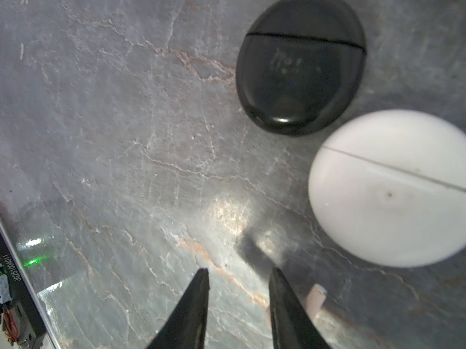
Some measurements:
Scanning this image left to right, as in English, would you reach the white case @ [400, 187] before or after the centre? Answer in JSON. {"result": "after"}
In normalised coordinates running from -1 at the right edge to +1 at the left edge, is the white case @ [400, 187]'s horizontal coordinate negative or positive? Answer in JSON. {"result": "negative"}
